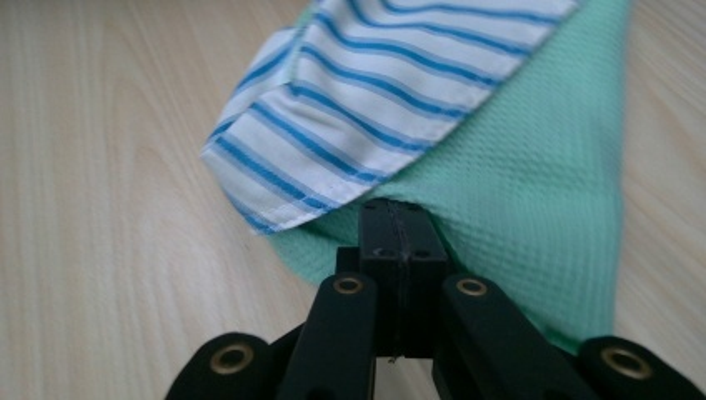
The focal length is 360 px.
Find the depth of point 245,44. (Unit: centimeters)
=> 16.9
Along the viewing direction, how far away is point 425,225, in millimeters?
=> 83
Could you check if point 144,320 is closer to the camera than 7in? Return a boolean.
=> True
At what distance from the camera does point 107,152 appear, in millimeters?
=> 149
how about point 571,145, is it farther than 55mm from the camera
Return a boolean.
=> True
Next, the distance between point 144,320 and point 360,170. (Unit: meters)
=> 0.088
